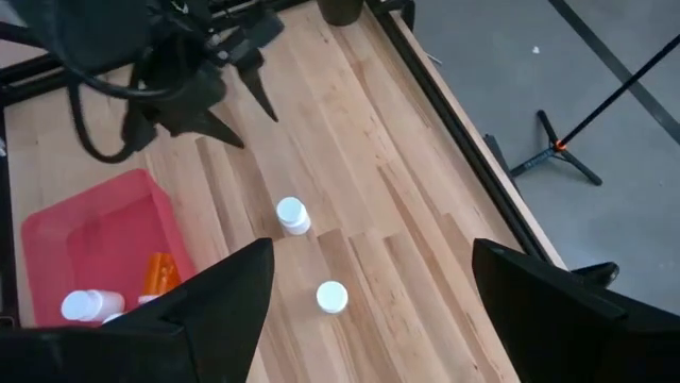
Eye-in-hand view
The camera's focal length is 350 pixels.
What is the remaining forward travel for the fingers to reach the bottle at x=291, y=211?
~0.340 m
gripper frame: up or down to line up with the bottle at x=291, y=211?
down
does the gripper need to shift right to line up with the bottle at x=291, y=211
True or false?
false
